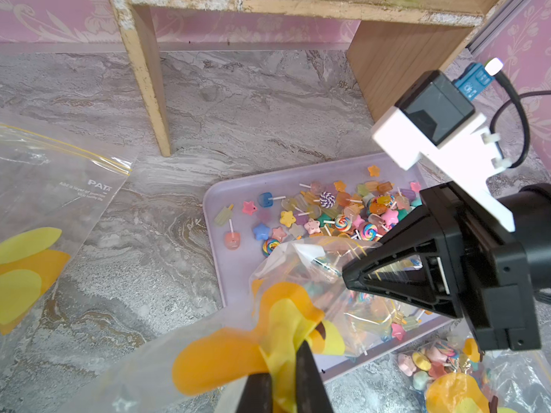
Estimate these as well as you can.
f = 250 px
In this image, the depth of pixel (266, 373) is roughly 8 cm.
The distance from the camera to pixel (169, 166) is 37 cm.
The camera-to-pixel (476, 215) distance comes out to 15 cm.
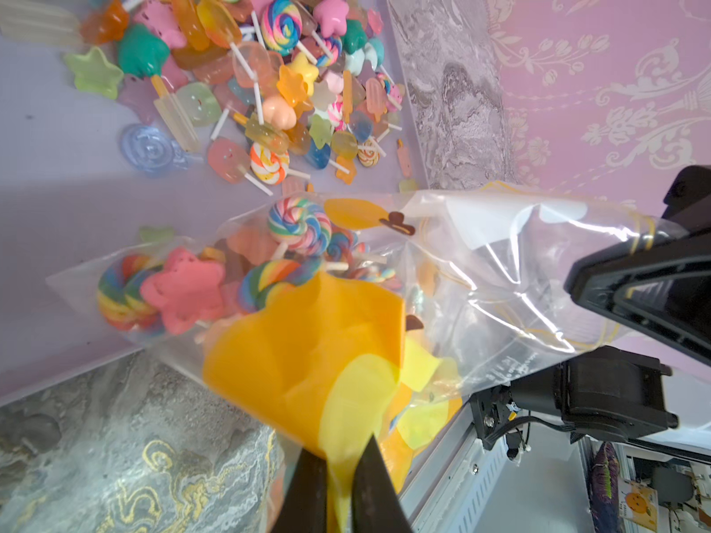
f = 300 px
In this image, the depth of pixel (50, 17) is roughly 12 cm.
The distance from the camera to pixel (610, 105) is 53 cm.
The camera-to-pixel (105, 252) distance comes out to 13 cm.
